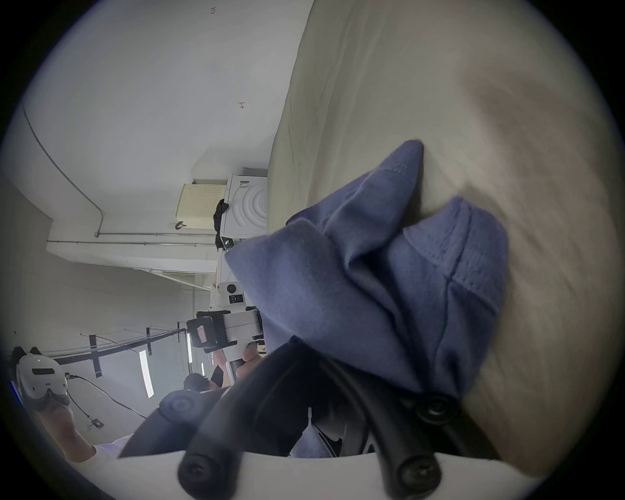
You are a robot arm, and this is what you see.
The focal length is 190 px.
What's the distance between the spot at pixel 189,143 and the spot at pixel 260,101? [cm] The spot at pixel 189,143 and the spot at pixel 260,101 are 66.9 cm apart.
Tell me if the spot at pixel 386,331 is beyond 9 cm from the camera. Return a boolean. False
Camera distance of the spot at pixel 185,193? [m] Looking through the camera, the spot at pixel 185,193 is about 1.385 m away.
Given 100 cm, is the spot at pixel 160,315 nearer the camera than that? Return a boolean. False
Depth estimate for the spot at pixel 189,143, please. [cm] The spot at pixel 189,143 appears at a camera distance of 106.6 cm.
